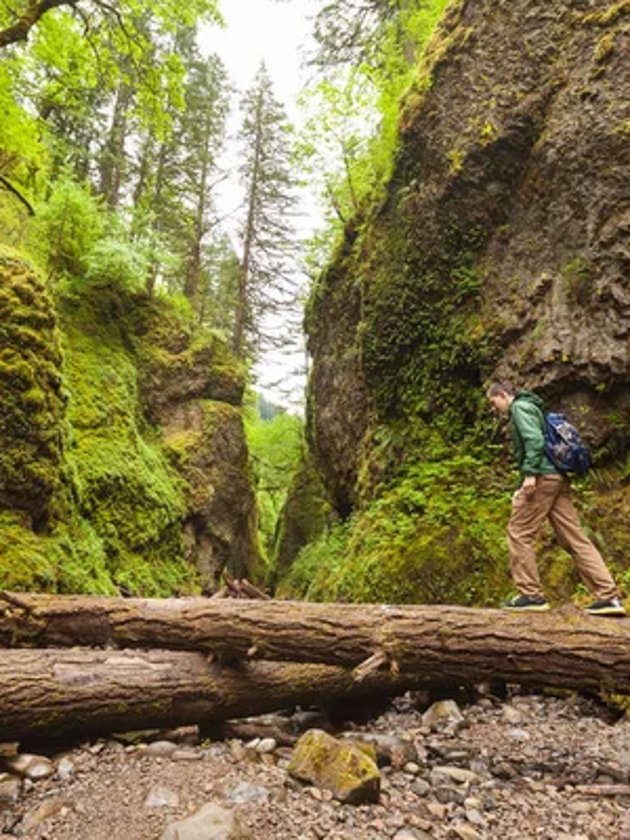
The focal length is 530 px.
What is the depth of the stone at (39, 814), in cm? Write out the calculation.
Edge pixels: (19, 835), (64, 801)
Real size ≈ 35.7 cm
Apparent size = √((64 − 19)² + (835 − 801)²) = 56 px
Depth = focal length × real size / apparent size = 530 × 35.7 / 56 = 337.9 cm
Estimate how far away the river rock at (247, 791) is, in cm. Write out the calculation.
Edge pixels: (224, 792), (270, 792)
Real size ≈ 29.4 cm
Apparent size = 270 − 224 = 46 px
Depth = focal length × real size / apparent size = 530 × 29.4 / 46 = 338.7 cm
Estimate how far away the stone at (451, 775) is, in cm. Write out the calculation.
Edge pixels: (430, 770), (479, 780)
Real size ≈ 35.0 cm
Apparent size = √((479 − 430)² + (780 − 770)²) = 50 px
Depth = focal length × real size / apparent size = 530 × 35.0 / 50 = 371.0 cm
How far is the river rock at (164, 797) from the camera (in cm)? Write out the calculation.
Edge pixels: (144, 798), (179, 798)
Real size ≈ 22.6 cm
Apparent size = 179 − 144 = 35 px
Depth = focal length × real size / apparent size = 530 × 22.6 / 35 = 342.2 cm
